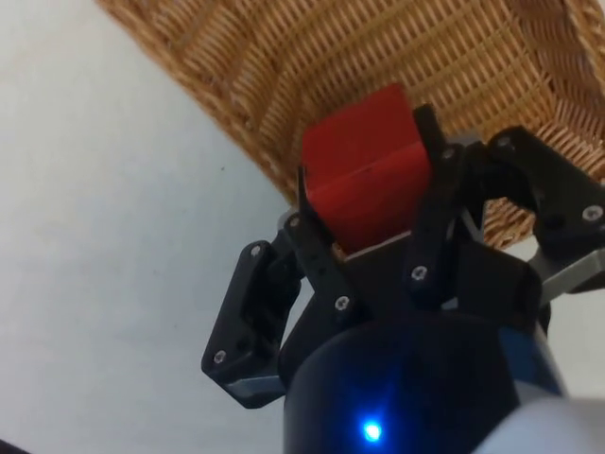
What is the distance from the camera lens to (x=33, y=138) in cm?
38.9

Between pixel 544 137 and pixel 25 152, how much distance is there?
13.58 inches

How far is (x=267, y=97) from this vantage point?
332 millimetres

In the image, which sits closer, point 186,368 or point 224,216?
point 224,216

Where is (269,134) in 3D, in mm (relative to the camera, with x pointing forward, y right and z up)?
(329, -20, 59)

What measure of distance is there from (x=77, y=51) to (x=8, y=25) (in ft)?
0.131

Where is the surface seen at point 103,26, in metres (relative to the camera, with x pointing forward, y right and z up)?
(0.339, -0.117, 0.124)

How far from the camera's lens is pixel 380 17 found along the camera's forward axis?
1.064 feet

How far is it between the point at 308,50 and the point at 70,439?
524 mm

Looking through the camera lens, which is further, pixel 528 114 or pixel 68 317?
pixel 68 317

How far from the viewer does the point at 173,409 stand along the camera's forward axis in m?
0.607

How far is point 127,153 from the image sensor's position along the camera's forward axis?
15.64 inches

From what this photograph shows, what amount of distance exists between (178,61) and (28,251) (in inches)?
9.68

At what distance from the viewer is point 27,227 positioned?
17.31 inches

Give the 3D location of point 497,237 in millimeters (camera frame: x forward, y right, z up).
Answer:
(370, 124, 0)

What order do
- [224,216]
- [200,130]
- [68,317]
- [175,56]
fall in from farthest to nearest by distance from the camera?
1. [68,317]
2. [224,216]
3. [200,130]
4. [175,56]

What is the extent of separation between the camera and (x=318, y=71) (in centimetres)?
34.5

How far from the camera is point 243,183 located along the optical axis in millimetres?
416

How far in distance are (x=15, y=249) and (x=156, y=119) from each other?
0.566ft

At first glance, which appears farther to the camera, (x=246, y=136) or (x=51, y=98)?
(x=51, y=98)

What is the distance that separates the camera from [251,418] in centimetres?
62.3

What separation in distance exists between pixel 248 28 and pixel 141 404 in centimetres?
42.4

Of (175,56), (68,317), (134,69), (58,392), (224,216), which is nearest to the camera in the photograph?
(175,56)
